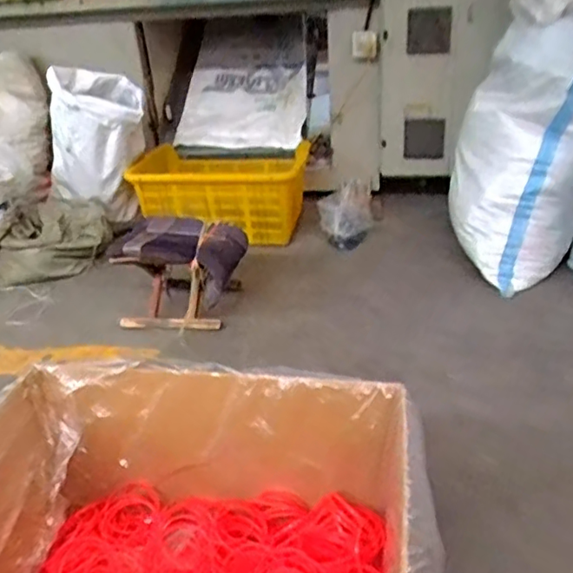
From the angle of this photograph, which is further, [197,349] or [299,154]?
[299,154]

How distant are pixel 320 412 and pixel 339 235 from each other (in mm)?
1199

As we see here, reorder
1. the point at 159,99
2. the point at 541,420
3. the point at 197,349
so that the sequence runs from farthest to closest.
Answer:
the point at 159,99 > the point at 197,349 > the point at 541,420

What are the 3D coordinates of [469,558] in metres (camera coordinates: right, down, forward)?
(0.301, 0.448, 0.963)

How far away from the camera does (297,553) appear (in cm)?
84.0

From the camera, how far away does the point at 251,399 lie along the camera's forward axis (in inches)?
34.39

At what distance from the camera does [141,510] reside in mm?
978

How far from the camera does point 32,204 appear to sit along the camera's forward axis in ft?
6.810

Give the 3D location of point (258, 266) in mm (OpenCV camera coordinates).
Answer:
(-97, -70, 2007)

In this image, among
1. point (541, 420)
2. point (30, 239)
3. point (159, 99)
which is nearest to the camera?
point (541, 420)

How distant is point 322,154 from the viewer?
224.7cm

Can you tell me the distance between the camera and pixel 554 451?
1.176 metres

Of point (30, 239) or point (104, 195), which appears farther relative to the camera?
point (104, 195)

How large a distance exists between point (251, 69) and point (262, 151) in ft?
1.639

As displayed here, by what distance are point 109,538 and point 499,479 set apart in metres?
0.711

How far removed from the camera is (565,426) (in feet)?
4.002

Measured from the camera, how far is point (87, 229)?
1877mm

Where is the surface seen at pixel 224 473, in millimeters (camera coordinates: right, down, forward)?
(-101, 306, 957)

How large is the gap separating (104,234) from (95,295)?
243mm

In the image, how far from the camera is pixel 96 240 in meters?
1.879

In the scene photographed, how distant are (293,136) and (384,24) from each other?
1.734 feet

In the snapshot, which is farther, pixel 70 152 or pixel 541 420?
pixel 70 152

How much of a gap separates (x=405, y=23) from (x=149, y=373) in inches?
62.64
